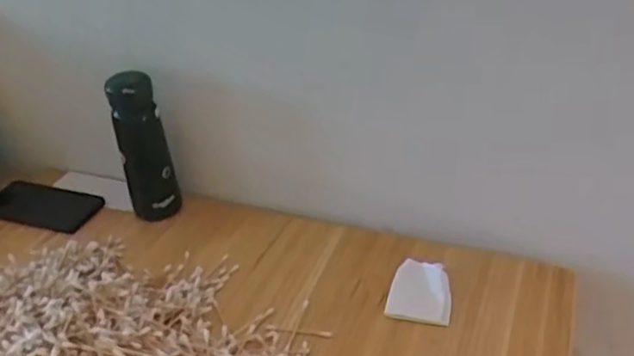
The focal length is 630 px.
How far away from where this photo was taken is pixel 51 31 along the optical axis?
30.80 inches

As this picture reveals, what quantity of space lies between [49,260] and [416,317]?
16.64 inches

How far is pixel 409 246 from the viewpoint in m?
0.696

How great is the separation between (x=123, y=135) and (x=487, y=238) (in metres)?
0.449

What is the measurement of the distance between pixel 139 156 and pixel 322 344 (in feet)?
1.082

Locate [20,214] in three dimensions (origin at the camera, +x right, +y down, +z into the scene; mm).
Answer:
(-389, 48, 826)

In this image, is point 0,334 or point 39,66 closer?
point 0,334

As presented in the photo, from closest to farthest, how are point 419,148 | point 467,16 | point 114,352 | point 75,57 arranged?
1. point 467,16
2. point 114,352
3. point 419,148
4. point 75,57

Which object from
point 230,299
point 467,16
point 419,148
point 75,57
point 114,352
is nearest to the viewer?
point 467,16

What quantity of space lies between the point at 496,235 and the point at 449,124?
206 mm

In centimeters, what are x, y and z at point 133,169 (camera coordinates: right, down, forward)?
(-22.8, -1.0, 78.2)

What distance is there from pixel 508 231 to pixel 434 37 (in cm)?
33.0

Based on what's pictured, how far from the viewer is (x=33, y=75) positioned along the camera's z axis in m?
0.848

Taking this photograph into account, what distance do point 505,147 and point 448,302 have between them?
17.3cm

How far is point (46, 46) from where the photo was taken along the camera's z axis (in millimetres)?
807

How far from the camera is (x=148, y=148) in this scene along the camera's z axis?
0.770 meters

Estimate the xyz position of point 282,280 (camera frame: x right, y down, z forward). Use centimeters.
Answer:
(-3.8, 11.4, 69.8)

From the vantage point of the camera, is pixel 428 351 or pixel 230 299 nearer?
pixel 428 351

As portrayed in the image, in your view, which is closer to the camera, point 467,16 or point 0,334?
point 467,16

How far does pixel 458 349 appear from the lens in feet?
1.962

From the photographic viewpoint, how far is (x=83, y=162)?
2.974ft

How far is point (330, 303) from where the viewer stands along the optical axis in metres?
0.668

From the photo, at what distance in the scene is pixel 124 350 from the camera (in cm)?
56.9
